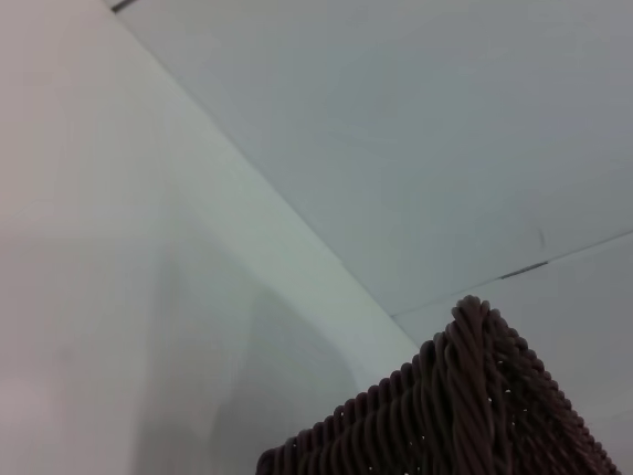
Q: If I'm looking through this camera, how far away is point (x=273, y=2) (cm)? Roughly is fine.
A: roughly 41 cm
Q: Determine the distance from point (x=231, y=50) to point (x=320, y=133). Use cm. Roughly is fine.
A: roughly 9 cm
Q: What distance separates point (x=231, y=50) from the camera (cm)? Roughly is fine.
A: roughly 43 cm
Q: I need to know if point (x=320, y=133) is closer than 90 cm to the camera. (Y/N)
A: Y
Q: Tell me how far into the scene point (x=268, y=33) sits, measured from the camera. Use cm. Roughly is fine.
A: roughly 42 cm
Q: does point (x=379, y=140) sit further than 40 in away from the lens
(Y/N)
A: N
